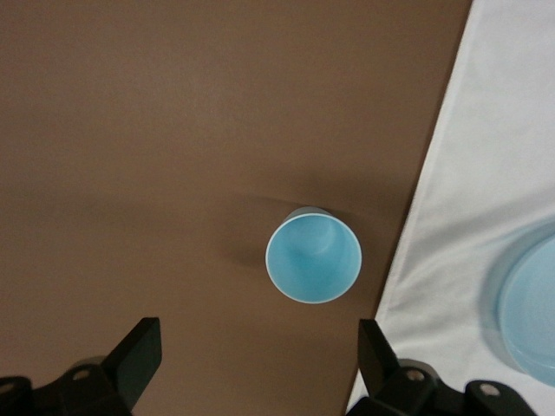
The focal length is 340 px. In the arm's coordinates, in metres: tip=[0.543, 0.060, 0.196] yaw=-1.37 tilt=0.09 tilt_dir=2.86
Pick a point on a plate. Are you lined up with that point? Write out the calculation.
Plate: at (526, 296)
Spot straight below the gripper: (275, 253)
Gap right in the picture ≈ 0.264 m
Gap up in the picture ≈ -0.065 m
Picture right, in the arm's axes = (cos(yaw), sin(yaw)) = (cos(-1.37), sin(-1.37)) = (0.199, -0.980)
Picture up, in the arm's axes = (-sin(yaw), cos(yaw)) = (0.980, 0.199)
Move = gap right × picture right + gap up × picture up = 0.264 × (0.199, -0.980) + (-0.065) × (0.980, 0.199) = (-0.011, -0.272) m
New position = tip + move = (0.543, 0.060) + (-0.011, -0.272) = (0.532, -0.212) m
Length of the move = √((-0.011)² + (-0.272)²) = 0.272 m
Lined up (within 0.02 m)? 0.272 ≥ 0.02, so no
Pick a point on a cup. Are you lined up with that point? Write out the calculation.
Cup: at (313, 250)
Spot straight below the gripper: (275, 253)
Gap right in the picture ≈ 0.037 m
Gap up in the picture ≈ -0.012 m
Picture right, in the arm's axes = (cos(yaw), sin(yaw)) = (cos(-1.37), sin(-1.37)) = (0.199, -0.980)
Picture up, in the arm's axes = (-sin(yaw), cos(yaw)) = (0.980, 0.199)
Move = gap right × picture right + gap up × picture up = 0.037 × (0.199, -0.980) + (-0.012) × (0.980, 0.199) = (-0.004, -0.039) m
New position = tip + move = (0.543, 0.060) + (-0.004, -0.039) = (0.539, 0.021) m
Length of the move = √((-0.004)² + (-0.039)²) = 0.039 m
Lined up (within 0.02 m)? 0.039 ≥ 0.02, so no
